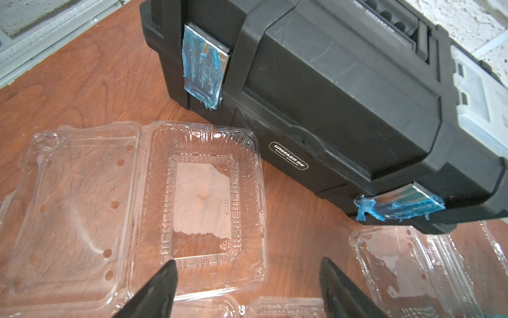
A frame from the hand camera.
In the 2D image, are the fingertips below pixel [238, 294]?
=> no
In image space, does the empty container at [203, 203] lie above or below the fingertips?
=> above
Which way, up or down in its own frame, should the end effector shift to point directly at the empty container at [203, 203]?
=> down
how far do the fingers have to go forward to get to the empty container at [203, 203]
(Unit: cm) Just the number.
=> 12.7
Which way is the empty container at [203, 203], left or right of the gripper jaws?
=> left
